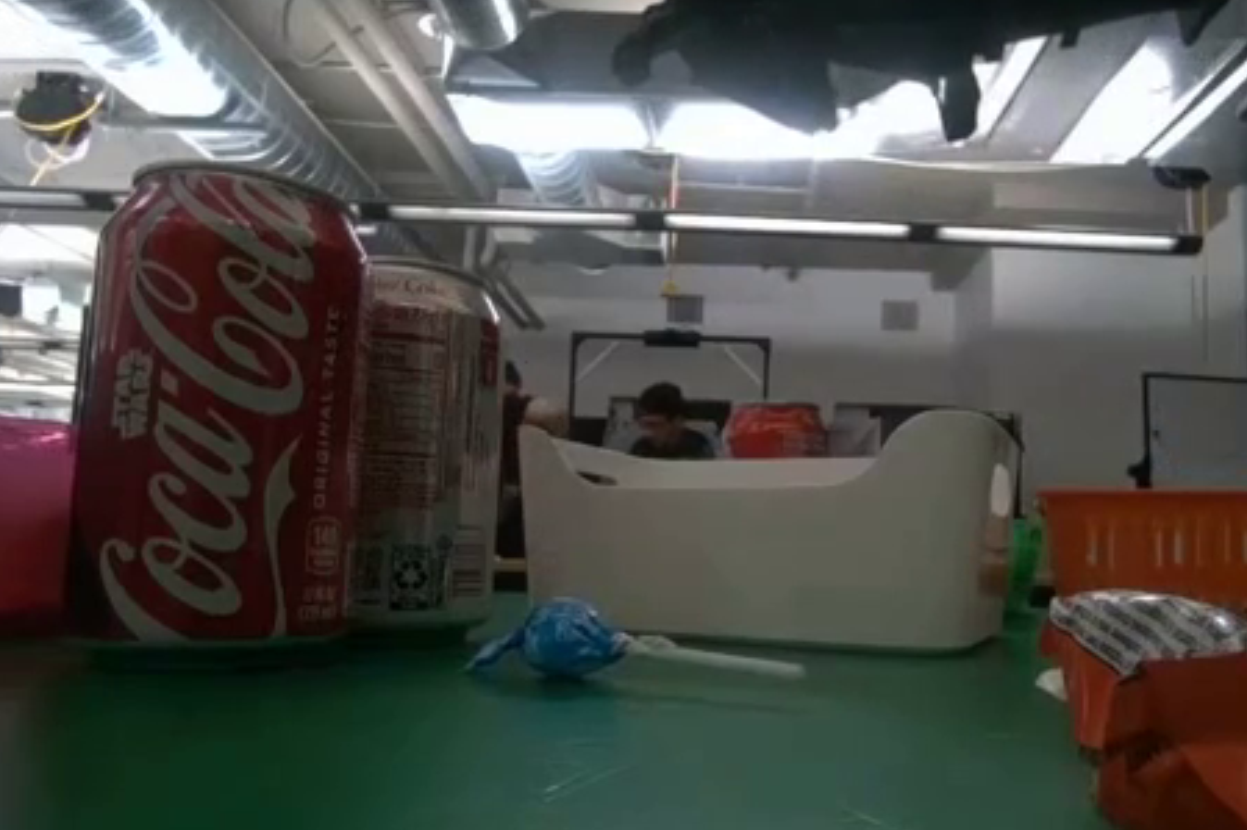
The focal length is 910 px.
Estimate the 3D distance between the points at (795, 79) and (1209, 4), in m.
0.218
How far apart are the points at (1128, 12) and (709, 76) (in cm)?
23.2
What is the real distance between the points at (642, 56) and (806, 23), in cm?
12.0
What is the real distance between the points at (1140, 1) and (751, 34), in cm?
21.0
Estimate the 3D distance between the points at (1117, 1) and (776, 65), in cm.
19.2
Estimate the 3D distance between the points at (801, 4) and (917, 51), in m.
0.129
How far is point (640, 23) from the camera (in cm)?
51.7
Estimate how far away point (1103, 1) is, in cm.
48.5
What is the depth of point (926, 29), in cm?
52.2
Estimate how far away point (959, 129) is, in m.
0.559
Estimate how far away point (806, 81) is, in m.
0.484
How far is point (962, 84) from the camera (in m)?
0.560
